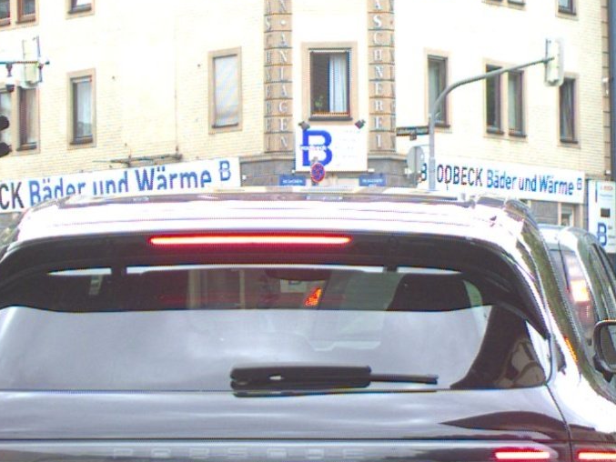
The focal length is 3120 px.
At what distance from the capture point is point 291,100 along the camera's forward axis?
70513mm

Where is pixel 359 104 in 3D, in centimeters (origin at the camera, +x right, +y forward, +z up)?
(118, 7046, 284)

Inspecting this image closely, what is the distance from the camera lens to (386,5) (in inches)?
2769

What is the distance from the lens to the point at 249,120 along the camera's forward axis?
7167 cm

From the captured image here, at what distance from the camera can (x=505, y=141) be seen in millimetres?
73857

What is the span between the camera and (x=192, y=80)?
7344 centimetres

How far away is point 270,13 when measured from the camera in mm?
71042

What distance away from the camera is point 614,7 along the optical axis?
259ft

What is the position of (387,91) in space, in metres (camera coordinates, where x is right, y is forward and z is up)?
(1.77, 70.20, 3.12)

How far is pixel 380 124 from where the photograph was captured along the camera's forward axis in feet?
230

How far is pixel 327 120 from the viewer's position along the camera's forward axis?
7009 centimetres

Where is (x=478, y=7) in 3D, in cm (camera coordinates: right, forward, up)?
(398, 7284, 518)

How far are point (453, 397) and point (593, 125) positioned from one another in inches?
2843
